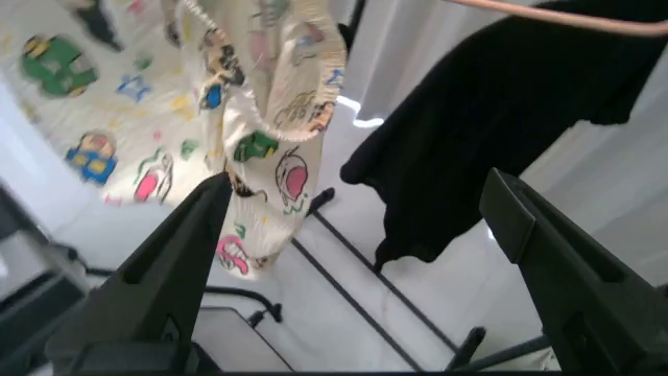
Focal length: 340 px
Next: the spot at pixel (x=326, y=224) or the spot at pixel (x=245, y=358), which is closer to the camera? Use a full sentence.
The spot at pixel (x=326, y=224) and the spot at pixel (x=245, y=358) differ in depth, and the closer of them is the spot at pixel (x=245, y=358).

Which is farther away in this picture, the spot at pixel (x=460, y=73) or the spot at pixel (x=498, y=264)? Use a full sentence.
Of the spot at pixel (x=460, y=73) and the spot at pixel (x=498, y=264), the more distant from the viewpoint is the spot at pixel (x=498, y=264).

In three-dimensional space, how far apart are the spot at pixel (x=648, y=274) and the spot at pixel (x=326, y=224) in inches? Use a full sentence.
Going straight from the spot at pixel (x=648, y=274) to the spot at pixel (x=326, y=224) covers 43.7 inches.

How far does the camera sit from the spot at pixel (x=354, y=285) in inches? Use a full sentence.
The distance between the lens and the spot at pixel (x=354, y=285) is 45.3 inches.

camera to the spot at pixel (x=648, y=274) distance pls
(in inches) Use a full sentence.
Looking through the camera, the spot at pixel (x=648, y=274) is about 43.9 inches away.

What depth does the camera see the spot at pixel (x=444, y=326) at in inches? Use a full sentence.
Looking through the camera, the spot at pixel (x=444, y=326) is about 44.3 inches away.

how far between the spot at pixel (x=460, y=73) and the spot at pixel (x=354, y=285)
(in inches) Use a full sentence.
The distance from the spot at pixel (x=460, y=73) to the spot at pixel (x=354, y=285) is 32.8 inches.

